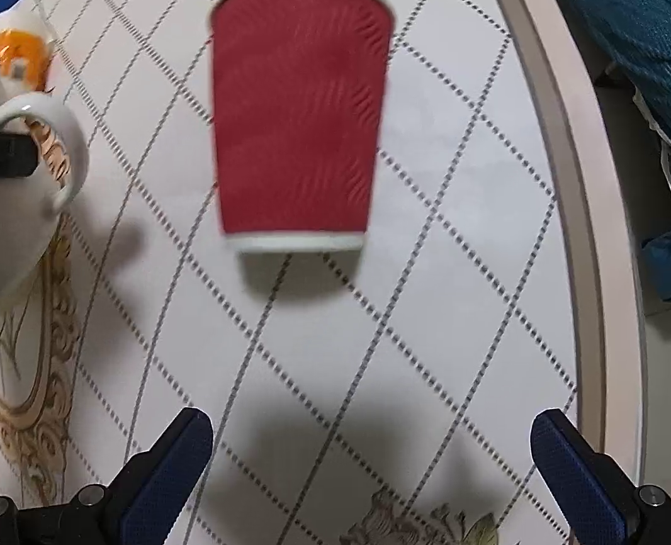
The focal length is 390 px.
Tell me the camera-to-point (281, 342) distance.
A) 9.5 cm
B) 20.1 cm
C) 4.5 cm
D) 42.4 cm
B) 20.1 cm
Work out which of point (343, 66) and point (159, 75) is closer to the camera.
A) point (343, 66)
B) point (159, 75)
A) point (343, 66)
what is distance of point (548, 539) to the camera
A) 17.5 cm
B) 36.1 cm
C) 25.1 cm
A) 17.5 cm
